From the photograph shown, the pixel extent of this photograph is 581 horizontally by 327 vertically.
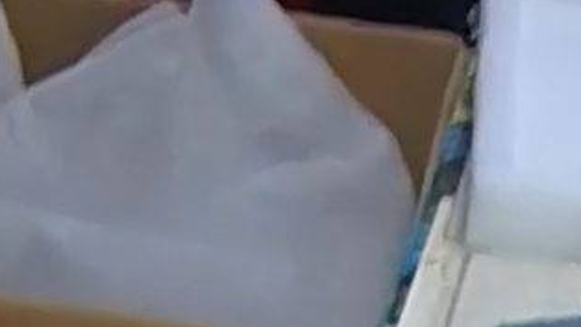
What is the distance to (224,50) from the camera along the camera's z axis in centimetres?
98.6

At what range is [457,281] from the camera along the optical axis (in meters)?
0.719

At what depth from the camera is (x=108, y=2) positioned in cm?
109.3

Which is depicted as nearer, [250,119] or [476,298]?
[476,298]

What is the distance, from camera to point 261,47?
0.989m

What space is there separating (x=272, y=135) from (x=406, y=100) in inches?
6.05

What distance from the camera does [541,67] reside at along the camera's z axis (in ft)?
3.010

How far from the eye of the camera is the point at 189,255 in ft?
3.063

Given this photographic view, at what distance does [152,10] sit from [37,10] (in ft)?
0.458

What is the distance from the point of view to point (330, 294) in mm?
941

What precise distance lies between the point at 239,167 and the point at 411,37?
0.184 meters

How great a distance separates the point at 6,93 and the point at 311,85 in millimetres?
239

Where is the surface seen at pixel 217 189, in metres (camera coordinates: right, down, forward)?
(-0.054, 0.019, 0.973)

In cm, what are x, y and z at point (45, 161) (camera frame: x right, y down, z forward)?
(-18.6, -0.2, 100.8)

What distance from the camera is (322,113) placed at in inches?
38.90

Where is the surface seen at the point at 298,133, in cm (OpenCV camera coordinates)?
(0.7, -2.2, 98.5)

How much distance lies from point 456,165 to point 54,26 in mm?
462

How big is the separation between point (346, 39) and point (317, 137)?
12.1 cm

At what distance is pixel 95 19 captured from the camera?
1097 millimetres

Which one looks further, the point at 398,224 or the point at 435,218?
the point at 398,224

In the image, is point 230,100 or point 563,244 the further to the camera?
point 230,100
